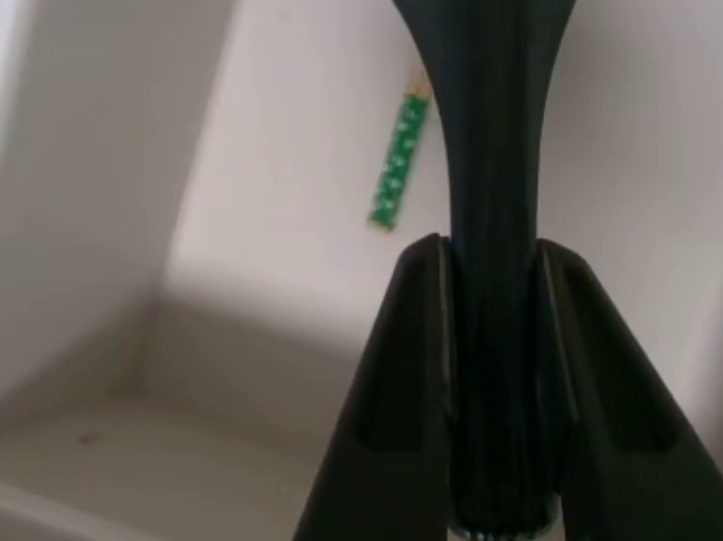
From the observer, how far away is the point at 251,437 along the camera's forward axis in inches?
13.88

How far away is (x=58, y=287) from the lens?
289mm

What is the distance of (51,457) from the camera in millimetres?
274

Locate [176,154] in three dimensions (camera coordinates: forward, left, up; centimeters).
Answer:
(34.3, 9.4, 6.0)

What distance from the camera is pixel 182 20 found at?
30.8cm

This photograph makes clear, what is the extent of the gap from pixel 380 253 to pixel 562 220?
9.6cm

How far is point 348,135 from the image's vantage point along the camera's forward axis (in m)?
0.337

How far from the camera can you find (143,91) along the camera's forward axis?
300 mm

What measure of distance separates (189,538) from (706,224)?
0.266 meters

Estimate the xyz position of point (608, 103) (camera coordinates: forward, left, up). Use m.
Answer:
(0.301, -0.123, 0.084)

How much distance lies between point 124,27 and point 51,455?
178mm

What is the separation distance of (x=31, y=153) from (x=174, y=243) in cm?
12.1

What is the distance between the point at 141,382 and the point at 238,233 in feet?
0.326

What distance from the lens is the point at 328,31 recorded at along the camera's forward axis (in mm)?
335

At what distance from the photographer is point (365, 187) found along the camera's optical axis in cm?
33.6

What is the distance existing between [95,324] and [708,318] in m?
0.300

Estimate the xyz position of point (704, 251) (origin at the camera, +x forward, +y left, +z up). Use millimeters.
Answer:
(292, -169, 10)

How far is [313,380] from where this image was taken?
0.349 meters
